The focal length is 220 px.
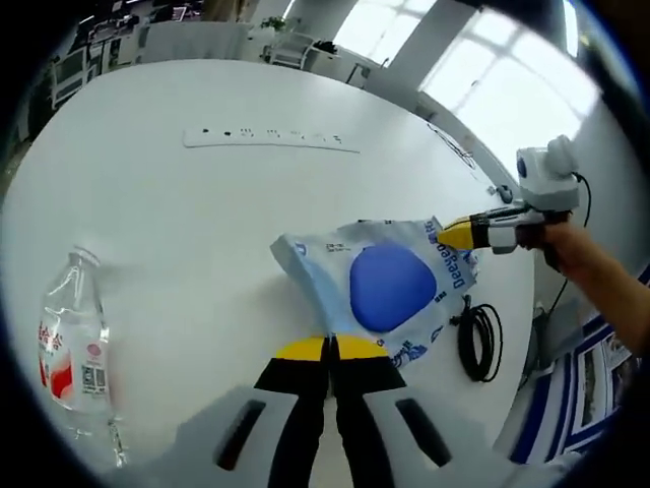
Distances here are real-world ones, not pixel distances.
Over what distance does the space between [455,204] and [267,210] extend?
1.504ft

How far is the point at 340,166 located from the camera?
0.31 m

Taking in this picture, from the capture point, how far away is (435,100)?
1.91m

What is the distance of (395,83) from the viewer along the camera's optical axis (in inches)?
46.03

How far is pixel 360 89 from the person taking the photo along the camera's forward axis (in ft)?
2.70

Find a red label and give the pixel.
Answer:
(73, 346)

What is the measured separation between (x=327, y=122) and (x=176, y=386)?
1.531 feet

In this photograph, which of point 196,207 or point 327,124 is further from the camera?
point 327,124

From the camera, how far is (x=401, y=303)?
0.16 meters

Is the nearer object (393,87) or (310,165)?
(310,165)

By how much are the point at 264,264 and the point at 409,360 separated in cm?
14.3

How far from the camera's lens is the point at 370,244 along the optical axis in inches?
7.16

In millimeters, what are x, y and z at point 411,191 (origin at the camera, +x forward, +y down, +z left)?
(373, -93, -151)

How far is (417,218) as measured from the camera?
0.33m

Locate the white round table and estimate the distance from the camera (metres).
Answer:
(202,214), 0.169 metres

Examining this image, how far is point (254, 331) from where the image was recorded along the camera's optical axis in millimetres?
138

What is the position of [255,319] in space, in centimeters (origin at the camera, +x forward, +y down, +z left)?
(14.3, 5.7, 5.6)

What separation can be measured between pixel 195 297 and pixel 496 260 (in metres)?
0.59

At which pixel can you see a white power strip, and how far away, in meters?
(269, 139), 0.274 meters

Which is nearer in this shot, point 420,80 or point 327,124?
point 327,124

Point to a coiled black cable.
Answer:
(479, 341)
